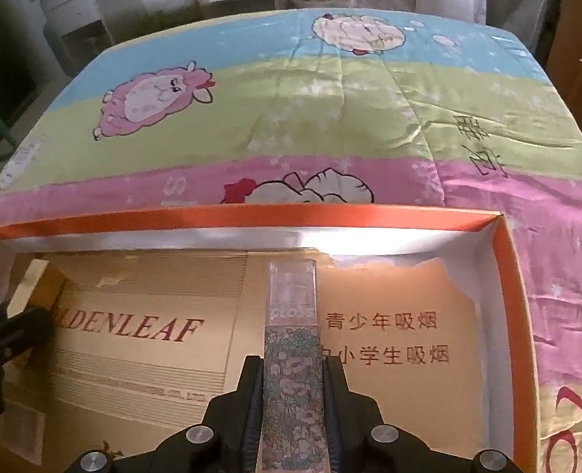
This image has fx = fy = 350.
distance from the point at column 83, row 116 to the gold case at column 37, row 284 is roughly 20.7 cm
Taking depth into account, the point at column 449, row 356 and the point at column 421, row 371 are 1.3 cm apart.
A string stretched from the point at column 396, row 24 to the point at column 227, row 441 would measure 38.0 cm.
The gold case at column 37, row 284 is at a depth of 15.4 cm.
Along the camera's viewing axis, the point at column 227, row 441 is 6.9 cm out.
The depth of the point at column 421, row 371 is 12.3 cm.
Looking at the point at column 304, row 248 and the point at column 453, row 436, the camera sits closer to the point at column 453, row 436.
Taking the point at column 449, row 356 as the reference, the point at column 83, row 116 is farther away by 16.3 cm.
